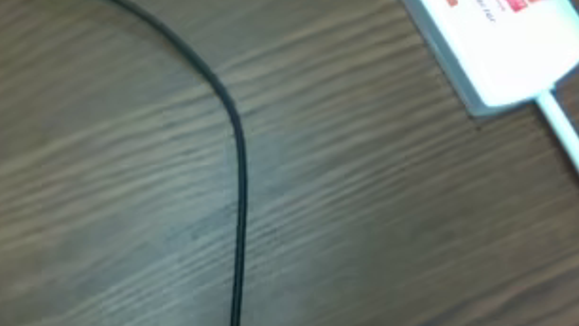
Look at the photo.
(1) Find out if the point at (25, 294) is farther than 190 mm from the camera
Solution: Yes
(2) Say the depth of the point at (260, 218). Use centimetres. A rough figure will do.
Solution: 33 cm
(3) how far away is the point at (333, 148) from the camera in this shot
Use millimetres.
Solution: 341 mm
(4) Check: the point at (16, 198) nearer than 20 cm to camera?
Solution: No
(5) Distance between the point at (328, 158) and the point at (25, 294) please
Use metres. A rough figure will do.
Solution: 0.18 m
